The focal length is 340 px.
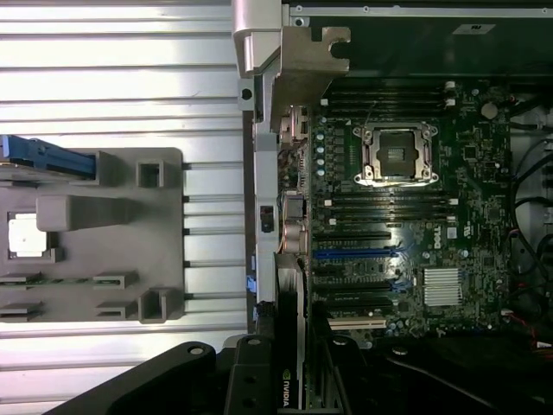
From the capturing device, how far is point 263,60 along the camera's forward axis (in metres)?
0.251

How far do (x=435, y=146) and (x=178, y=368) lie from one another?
401mm

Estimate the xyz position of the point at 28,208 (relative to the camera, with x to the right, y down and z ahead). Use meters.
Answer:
(-0.290, -0.003, 0.395)

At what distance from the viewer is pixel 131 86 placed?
1.340 feet

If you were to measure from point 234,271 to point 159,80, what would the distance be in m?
0.249

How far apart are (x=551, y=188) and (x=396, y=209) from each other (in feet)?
0.672

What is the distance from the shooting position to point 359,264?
0.404 meters

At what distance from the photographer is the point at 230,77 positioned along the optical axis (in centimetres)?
41.0

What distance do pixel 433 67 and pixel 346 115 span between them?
0.107 m

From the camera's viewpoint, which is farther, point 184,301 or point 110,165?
point 184,301

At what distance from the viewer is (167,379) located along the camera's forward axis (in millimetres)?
87

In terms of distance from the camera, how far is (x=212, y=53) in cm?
40.8

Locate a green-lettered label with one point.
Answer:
[285, 390]

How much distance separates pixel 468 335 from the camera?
396 mm

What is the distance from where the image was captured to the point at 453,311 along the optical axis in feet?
1.342

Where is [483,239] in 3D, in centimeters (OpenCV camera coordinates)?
(25.1, 3.3, 40.8)
